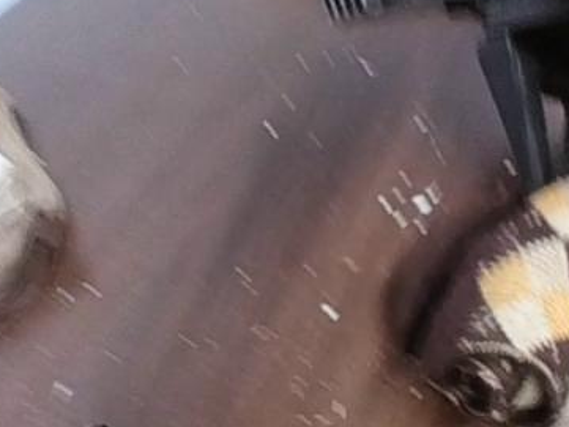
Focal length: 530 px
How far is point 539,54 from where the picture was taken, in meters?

0.17

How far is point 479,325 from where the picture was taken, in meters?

0.13

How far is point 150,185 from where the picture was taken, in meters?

0.27

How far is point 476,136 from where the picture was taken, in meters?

0.24

